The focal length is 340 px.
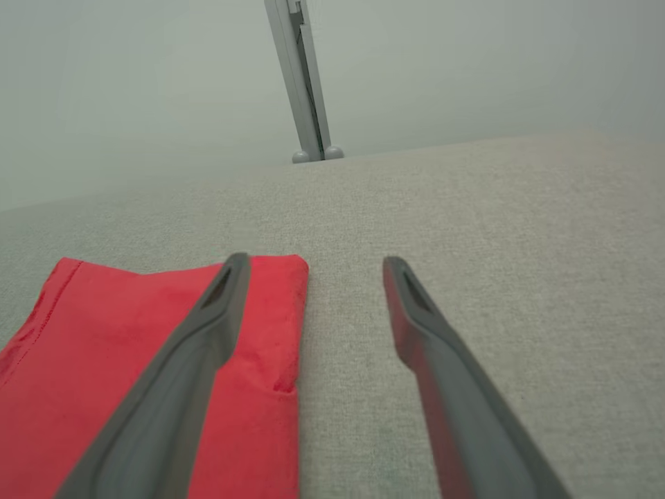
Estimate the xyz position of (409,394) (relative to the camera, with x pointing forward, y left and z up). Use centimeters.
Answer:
(18.7, -4.2, -7.9)

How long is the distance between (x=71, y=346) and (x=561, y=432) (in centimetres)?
28.4

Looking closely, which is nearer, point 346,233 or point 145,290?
point 145,290

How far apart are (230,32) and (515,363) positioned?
0.637 m

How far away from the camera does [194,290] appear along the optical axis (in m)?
0.226

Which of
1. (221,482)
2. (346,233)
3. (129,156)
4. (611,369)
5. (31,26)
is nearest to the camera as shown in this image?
(221,482)

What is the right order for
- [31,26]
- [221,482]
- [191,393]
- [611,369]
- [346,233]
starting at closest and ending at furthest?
1. [191,393]
2. [221,482]
3. [611,369]
4. [346,233]
5. [31,26]

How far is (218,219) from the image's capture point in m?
0.343

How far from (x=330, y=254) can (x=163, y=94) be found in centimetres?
58.4

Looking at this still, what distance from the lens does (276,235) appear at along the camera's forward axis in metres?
0.304

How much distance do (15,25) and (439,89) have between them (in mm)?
790

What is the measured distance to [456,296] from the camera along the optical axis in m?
0.228

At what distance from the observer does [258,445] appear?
159 mm

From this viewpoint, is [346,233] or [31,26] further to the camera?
[31,26]

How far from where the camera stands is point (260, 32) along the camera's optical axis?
563 millimetres

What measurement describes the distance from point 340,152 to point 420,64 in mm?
216

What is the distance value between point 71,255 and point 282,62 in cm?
46.2

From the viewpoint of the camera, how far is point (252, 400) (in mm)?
171

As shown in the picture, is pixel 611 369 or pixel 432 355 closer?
pixel 432 355

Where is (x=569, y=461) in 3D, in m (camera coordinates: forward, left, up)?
(0.156, -0.110, -0.098)

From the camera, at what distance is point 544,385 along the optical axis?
0.593 ft

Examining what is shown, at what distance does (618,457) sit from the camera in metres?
0.154

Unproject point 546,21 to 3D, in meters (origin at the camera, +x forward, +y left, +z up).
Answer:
(0.519, -0.334, 0.356)
